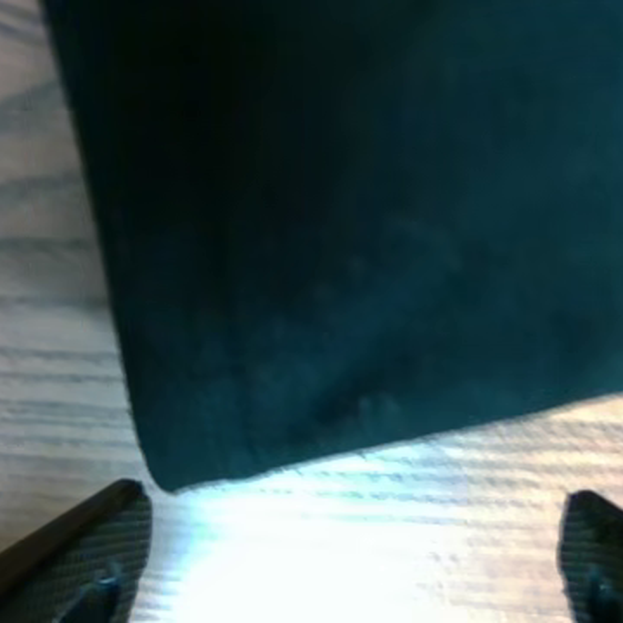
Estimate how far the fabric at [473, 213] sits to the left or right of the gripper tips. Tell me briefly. 2.3 centimeters right.
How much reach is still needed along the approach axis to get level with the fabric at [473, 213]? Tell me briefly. 3.3 centimeters more.
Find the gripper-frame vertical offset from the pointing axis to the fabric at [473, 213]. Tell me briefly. Just 4.2 centimeters up.
